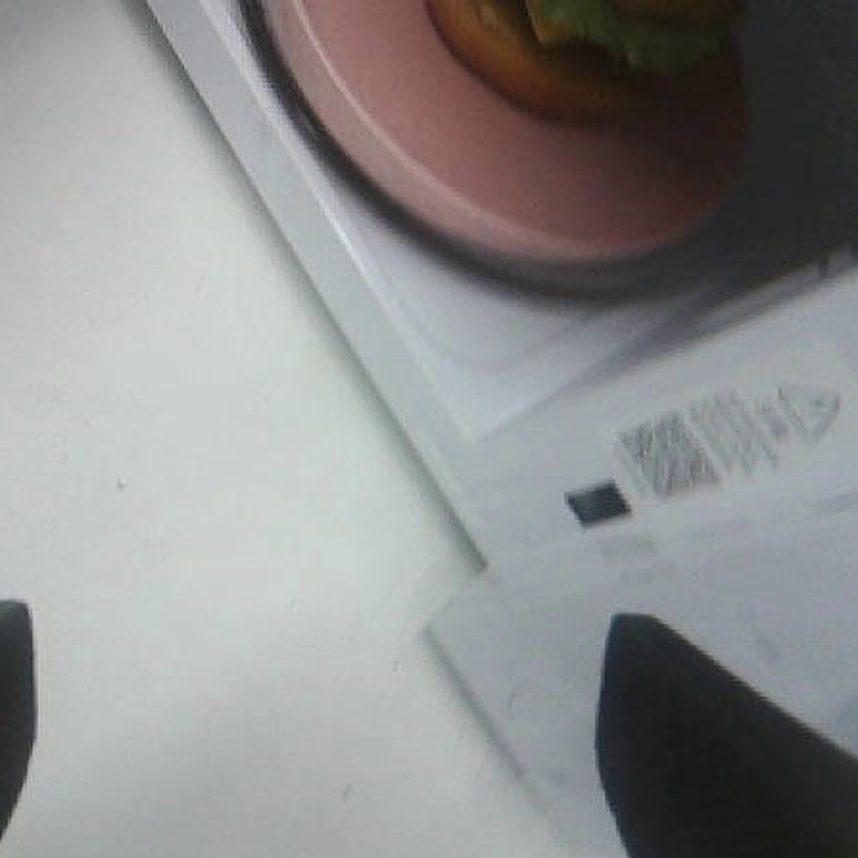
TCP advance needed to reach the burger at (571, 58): 251 millimeters
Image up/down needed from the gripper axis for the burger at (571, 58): up
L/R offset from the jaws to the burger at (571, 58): right: 87 millimeters
